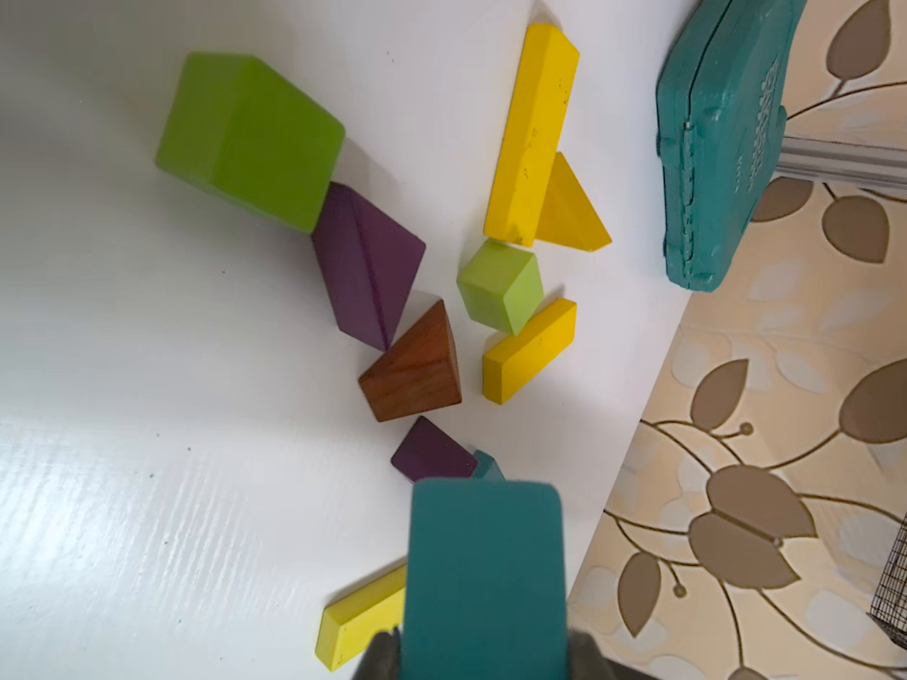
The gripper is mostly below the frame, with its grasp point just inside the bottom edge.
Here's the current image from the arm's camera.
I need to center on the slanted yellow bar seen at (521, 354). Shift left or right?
right
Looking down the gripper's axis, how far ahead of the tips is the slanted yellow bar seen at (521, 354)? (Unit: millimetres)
209 mm
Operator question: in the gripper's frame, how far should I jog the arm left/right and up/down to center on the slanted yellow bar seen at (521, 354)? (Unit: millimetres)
23 mm right; 30 mm down
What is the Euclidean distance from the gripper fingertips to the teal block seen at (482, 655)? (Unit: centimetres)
1.6 cm
